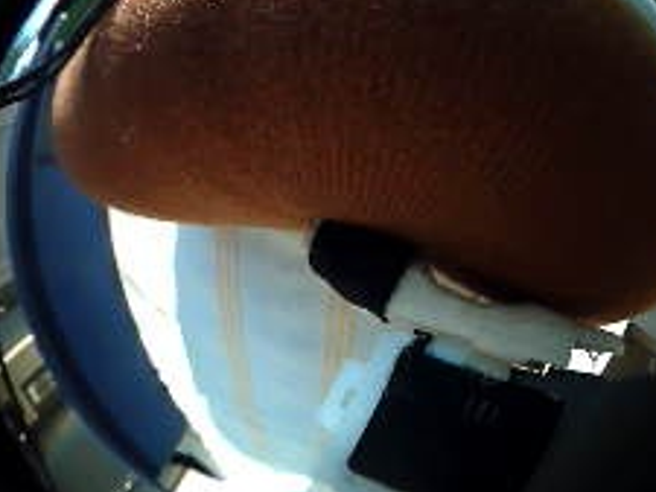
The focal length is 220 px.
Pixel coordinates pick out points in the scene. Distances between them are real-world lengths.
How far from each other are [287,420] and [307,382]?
0.180 ft

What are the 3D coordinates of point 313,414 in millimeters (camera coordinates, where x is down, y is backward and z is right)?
(115, -131, -14)

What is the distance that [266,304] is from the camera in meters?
0.11

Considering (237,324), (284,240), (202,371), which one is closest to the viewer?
(284,240)

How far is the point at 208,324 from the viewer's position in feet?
0.42

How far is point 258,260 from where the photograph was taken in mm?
106

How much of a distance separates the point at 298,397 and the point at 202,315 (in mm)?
79

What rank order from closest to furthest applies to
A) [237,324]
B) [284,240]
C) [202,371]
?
1. [284,240]
2. [237,324]
3. [202,371]

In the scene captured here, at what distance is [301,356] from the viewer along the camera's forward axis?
0.12m

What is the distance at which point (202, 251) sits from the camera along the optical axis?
4.49 inches

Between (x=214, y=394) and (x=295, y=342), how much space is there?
112 millimetres

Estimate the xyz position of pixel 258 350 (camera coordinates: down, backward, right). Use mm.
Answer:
(61, -124, -42)

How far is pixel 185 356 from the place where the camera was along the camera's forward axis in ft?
0.48

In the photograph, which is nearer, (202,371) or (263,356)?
(263,356)

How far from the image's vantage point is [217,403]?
0.16m

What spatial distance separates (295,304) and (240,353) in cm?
5.9

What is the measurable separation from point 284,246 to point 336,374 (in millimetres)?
77

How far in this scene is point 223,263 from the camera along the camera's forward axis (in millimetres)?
112

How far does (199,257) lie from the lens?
116 mm

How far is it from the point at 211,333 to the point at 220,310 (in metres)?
0.02

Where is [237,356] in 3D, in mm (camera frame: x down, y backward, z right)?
(70, -130, -59)

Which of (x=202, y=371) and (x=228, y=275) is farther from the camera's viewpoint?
(x=202, y=371)

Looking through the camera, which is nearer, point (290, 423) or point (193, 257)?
point (193, 257)
